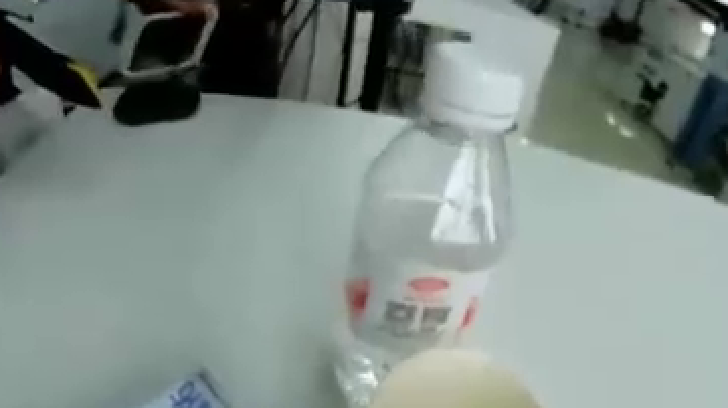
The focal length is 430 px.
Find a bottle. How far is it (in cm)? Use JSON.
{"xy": [431, 233], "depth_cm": 13.8}
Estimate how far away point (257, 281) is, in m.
0.274
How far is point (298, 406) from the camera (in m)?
0.212
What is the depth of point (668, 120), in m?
2.956
